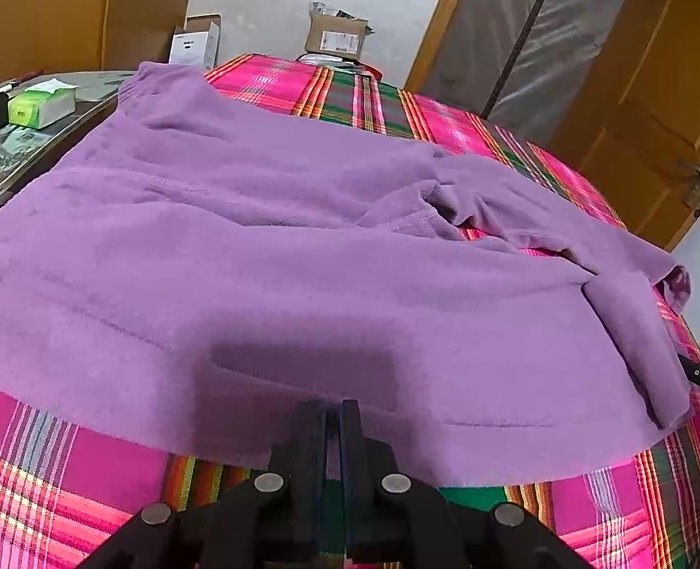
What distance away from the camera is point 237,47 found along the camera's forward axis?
3.978 feet

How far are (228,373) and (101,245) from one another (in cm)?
9.2

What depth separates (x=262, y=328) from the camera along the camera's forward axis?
152 mm

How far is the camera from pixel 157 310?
13.9cm

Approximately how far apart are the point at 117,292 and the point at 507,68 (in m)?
1.860

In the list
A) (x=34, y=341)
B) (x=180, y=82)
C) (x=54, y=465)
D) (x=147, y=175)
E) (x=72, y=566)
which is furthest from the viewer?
(x=180, y=82)

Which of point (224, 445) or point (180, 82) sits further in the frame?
point (180, 82)

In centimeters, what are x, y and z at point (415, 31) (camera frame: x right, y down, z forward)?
(25.9, -98.2, 114.8)

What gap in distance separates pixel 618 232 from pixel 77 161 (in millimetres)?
611

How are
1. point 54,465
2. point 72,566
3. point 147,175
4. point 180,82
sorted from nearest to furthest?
point 72,566, point 54,465, point 147,175, point 180,82

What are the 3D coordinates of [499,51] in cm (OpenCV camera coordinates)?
(70.8, -110.7, 135.9)

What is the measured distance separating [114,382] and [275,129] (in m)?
0.252

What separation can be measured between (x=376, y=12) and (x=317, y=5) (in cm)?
22.4

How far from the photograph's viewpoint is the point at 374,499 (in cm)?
7.3

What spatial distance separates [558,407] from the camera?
6.90 inches

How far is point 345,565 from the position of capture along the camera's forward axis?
102mm

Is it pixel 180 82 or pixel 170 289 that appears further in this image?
pixel 180 82

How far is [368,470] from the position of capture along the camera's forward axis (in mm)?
85

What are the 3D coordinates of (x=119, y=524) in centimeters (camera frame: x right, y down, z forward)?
(-7.9, 8.1, 8.6)

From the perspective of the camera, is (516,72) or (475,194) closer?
(475,194)

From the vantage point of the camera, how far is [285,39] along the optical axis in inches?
47.05

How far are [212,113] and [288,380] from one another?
0.786 feet

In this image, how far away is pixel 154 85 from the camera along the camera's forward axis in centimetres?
24.8
